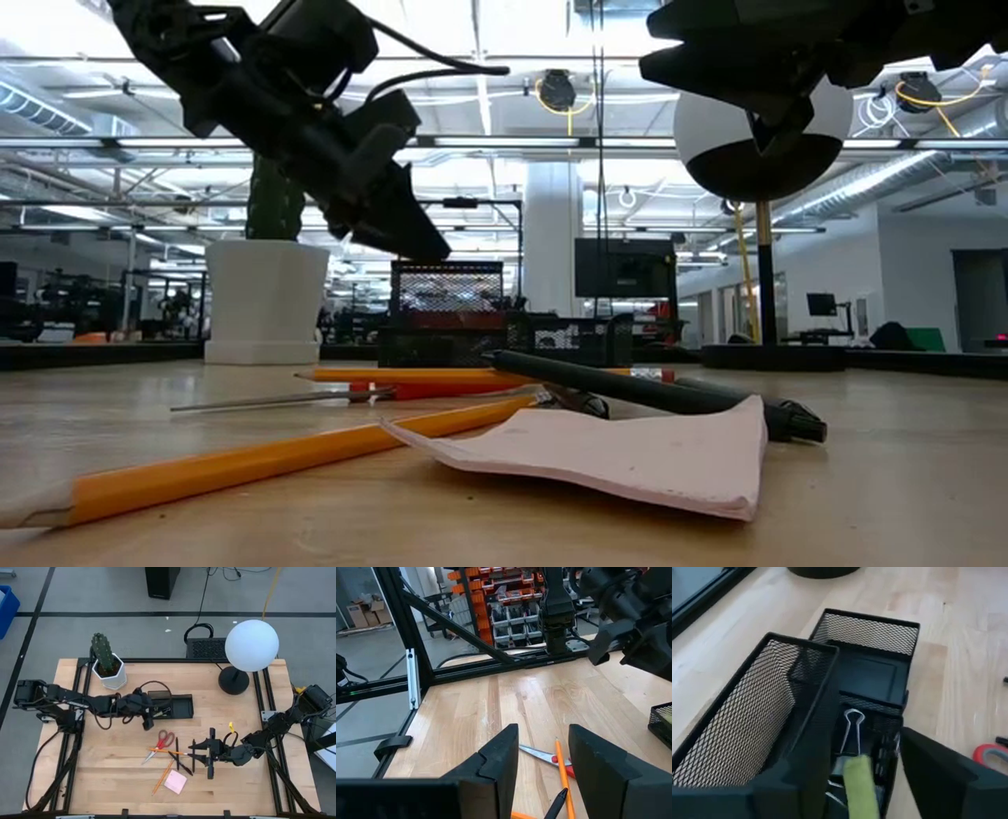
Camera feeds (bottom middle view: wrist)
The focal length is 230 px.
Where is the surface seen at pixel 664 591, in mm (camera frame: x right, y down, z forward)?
(171, -108, 226)

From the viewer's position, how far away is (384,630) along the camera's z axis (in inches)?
217.37

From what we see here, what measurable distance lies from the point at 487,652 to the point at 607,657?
370mm

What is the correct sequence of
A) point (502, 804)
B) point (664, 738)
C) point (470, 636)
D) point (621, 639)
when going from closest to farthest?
1. point (502, 804)
2. point (621, 639)
3. point (664, 738)
4. point (470, 636)

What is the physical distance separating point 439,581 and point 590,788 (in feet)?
17.354

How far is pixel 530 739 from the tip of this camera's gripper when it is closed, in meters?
0.256

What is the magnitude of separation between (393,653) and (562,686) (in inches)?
156.53

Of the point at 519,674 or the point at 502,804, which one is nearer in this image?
the point at 502,804

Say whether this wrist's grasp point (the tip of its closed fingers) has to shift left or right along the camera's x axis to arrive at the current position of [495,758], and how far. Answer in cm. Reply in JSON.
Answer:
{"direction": "left", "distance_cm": 2.1}

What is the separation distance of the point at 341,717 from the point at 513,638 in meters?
1.963

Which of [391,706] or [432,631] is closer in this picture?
[391,706]

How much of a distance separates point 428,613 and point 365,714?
229.0 cm

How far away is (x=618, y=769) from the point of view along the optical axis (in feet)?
0.197

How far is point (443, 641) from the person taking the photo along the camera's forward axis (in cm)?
425.8

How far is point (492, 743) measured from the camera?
0.270 ft

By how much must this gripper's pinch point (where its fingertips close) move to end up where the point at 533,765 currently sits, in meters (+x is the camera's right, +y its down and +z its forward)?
(0.023, 0.081, 0.202)

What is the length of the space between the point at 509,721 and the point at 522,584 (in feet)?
6.786

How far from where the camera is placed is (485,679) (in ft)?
1.954

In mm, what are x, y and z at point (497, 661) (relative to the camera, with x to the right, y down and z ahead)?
(-17, -85, 623)

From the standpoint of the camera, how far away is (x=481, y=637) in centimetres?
256.9

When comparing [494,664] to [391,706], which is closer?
[494,664]

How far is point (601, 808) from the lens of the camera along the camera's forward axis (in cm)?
6.9

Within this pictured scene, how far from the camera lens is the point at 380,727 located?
212.2cm

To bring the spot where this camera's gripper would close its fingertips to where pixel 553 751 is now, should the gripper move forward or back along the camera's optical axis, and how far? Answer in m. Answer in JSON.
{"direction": "forward", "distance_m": 0.216}

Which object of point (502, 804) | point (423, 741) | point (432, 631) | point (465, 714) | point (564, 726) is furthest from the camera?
point (432, 631)

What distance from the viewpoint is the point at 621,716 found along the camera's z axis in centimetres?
36.1

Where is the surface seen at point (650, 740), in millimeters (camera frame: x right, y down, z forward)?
(208, 67, 303)
